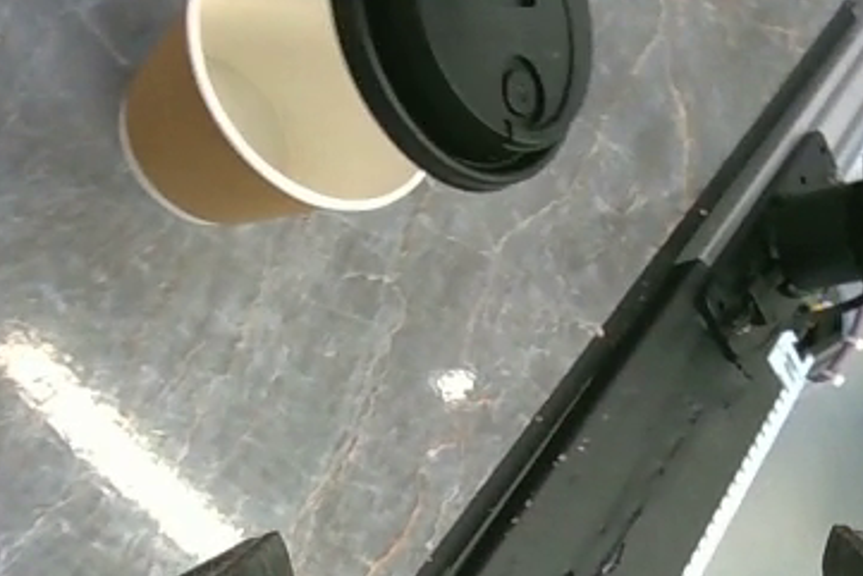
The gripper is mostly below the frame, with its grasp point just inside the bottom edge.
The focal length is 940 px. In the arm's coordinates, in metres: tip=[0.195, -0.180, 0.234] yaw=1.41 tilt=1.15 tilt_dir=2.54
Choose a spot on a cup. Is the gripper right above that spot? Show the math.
Cup: at (206, 151)
Spot straight below the gripper: (96, 534)
Error right in the picture ≈ 0.006 m
Error up in the picture ≈ 0.115 m
Picture right, in the arm's axes = (cos(yaw), sin(yaw)) = (cos(1.41), sin(1.41)) = (0.160, 0.987)
Picture up, in the arm's axes = (-sin(yaw), cos(yaw)) = (-0.987, 0.160)
Move = error right × picture right + error up × picture up = 0.006 × (0.160, 0.987) + 0.115 × (-0.987, 0.160) = (-0.113, 0.024) m
New position = tip + move = (0.195, -0.180) + (-0.113, 0.024) = (0.082, -0.156) m
Distance to move = √((-0.113)² + 0.024²) = 0.116 m
Lined up (within 0.02 m)? 0.116 ≥ 0.02, so no
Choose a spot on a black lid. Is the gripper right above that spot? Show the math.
Black lid: at (462, 15)
Spot straight below the gripper: (96, 534)
Error right in the picture ≈ 0.032 m
Error up in the picture ≈ 0.130 m
Picture right, in the arm's axes = (cos(yaw), sin(yaw)) = (cos(1.41), sin(1.41)) = (0.160, 0.987)
Picture up, in the arm's axes = (-sin(yaw), cos(yaw)) = (-0.987, 0.160)
Move = error right × picture right + error up × picture up = 0.032 × (0.160, 0.987) + 0.130 × (-0.987, 0.160) = (-0.123, 0.052) m
New position = tip + move = (0.195, -0.180) + (-0.123, 0.052) = (0.072, -0.128) m
Distance to move = √((-0.123)² + 0.052²) = 0.134 m
Lined up (within 0.02 m)? 0.134 ≥ 0.02, so no
